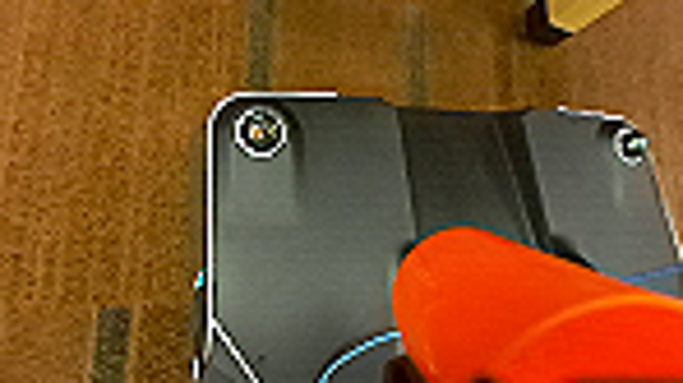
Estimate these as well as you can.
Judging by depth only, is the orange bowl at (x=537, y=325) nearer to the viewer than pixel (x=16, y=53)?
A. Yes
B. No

A

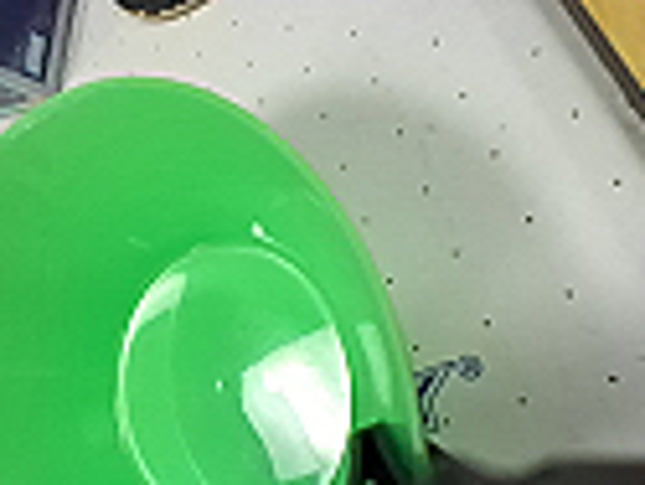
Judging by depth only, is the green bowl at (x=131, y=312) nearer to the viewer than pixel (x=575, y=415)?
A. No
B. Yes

A

